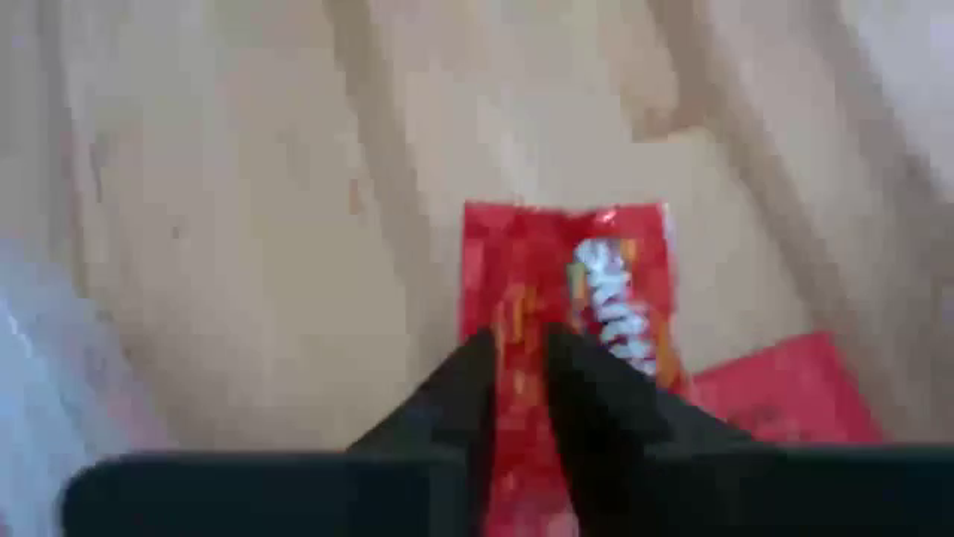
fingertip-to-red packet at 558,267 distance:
39 mm
